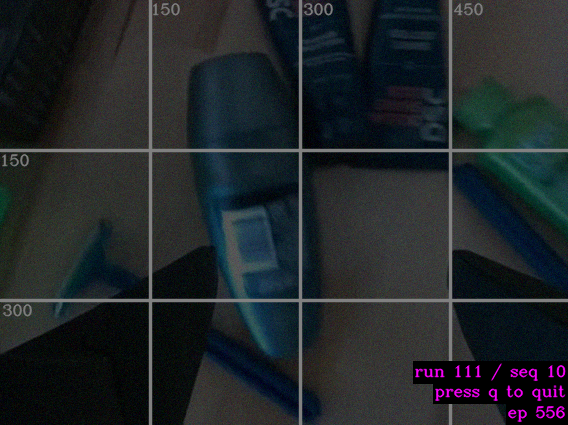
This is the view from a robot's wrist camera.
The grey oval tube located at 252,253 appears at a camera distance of 15.4cm.
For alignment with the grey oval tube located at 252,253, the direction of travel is left.
